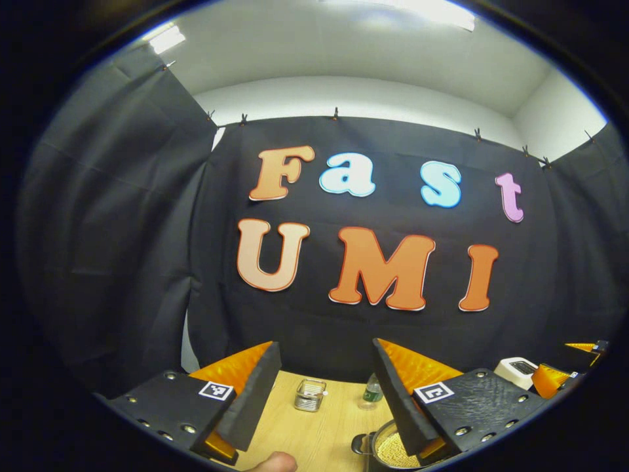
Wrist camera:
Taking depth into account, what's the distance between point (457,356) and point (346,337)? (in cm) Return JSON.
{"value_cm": 49.0}
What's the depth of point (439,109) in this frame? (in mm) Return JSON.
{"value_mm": 816}
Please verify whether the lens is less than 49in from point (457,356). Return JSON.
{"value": true}
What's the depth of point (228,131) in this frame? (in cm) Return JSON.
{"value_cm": 90.1}
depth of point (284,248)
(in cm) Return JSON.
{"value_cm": 75.5}
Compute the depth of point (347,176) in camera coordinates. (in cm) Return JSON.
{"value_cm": 76.6}
